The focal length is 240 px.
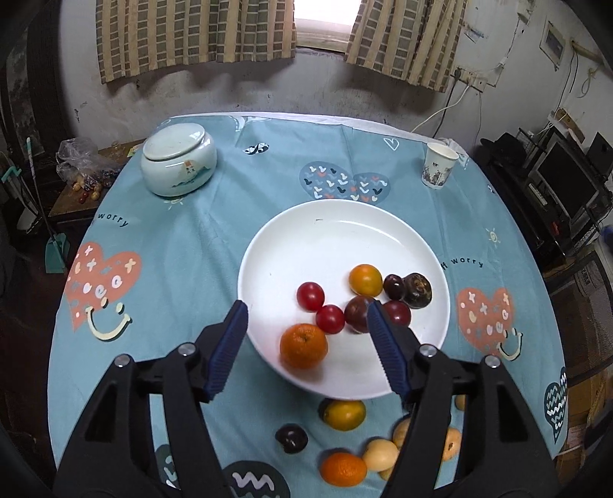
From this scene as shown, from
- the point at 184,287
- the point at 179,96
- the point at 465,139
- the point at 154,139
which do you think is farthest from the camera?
the point at 465,139

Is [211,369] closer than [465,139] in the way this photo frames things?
Yes

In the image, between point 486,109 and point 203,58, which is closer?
point 203,58

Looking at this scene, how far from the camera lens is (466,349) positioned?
0.802 feet

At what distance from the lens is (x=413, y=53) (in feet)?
1.91

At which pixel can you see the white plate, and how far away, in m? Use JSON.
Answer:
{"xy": [306, 245], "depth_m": 0.309}

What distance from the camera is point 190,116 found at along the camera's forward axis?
1.634ft

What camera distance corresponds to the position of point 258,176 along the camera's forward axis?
1.245ft

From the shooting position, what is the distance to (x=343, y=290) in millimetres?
279

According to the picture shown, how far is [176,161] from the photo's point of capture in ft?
0.95

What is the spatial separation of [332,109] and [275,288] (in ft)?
3.15

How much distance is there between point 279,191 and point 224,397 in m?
0.30

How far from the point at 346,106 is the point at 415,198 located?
0.75 meters

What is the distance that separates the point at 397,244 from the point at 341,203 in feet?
0.33

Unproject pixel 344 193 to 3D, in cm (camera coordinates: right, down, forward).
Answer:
(6.4, -8.4, 38.8)

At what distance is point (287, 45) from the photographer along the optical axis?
2.146 feet

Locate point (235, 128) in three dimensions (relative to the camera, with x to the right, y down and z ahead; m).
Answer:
(-0.160, -0.256, 0.468)

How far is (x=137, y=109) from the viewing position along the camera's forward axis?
78.3 centimetres
